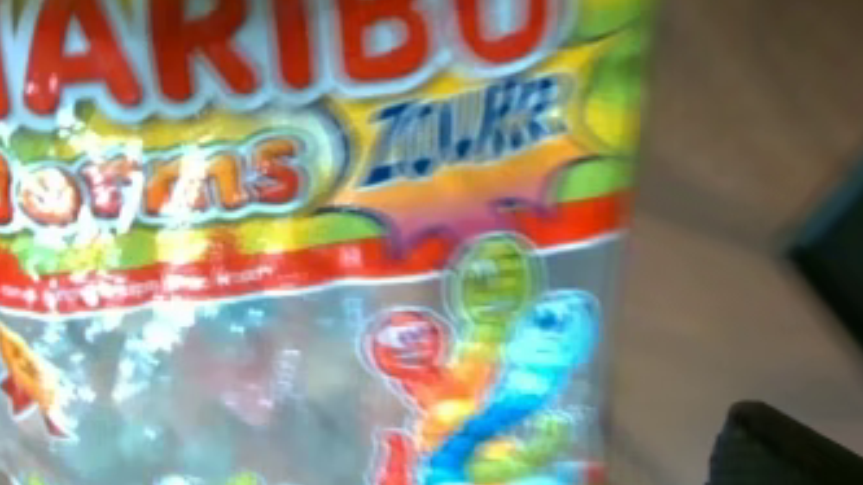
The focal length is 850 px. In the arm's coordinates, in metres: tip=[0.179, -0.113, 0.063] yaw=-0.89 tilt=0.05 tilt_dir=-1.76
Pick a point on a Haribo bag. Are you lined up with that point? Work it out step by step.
Haribo bag: at (242, 27)
Where the gripper would land: (299, 189)
Error right in the image ~ -0.008 m
Error up in the image ~ 0.028 m
Image right, in the arm's axes = (cos(yaw), sin(yaw)) = (cos(-0.89), sin(-0.89)) = (0.629, -0.777)
Image up, in the arm's axes = (-sin(yaw), cos(yaw)) = (0.777, 0.629)
Move = error right * image right + error up * image up = -0.008 * (0.629, -0.777) + 0.028 * (0.777, 0.629) = (0.017, 0.024) m
Target = tip + move = (0.179, -0.113) + (0.017, 0.024) = (0.196, -0.089) m
Distance to move = sqrt(0.017**2 + 0.024**2) = 0.029 m
Lined up (within 0.02 m)? 0.029 >= 0.02, so no
